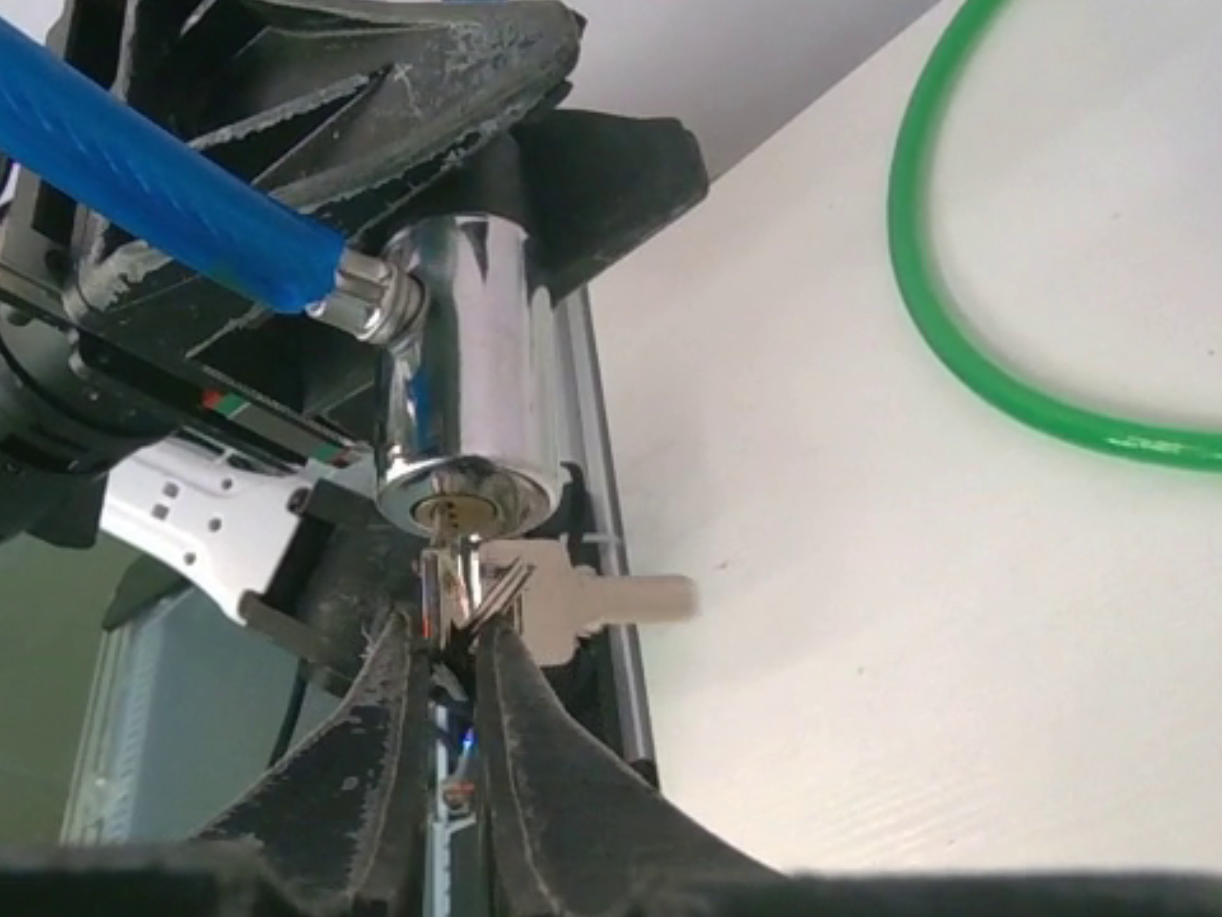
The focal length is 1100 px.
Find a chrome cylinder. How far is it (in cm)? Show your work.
Position in the image: (469, 452)
Edges: (470, 215), (470, 538)
Apparent size = 538 - 215 = 323 px
True size ≈ 4.4 cm
Distance = focal length × true size / apparent size = 1100 × 4.4 / 323 = 15.0 cm
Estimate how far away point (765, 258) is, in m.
0.533
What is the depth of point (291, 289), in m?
0.136
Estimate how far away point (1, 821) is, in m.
1.696
